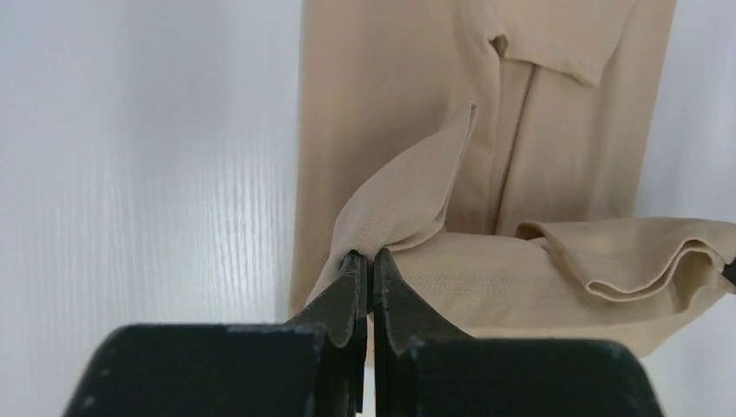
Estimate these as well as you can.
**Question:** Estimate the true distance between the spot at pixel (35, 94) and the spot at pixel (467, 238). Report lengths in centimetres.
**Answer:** 26.0

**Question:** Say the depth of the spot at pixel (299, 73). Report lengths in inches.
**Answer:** 9.3

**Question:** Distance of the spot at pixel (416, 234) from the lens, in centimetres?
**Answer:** 15.6

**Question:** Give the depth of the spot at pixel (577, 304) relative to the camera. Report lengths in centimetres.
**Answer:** 18.0

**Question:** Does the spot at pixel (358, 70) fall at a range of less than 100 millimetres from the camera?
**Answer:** nope

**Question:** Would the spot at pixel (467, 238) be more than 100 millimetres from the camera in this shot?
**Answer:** yep

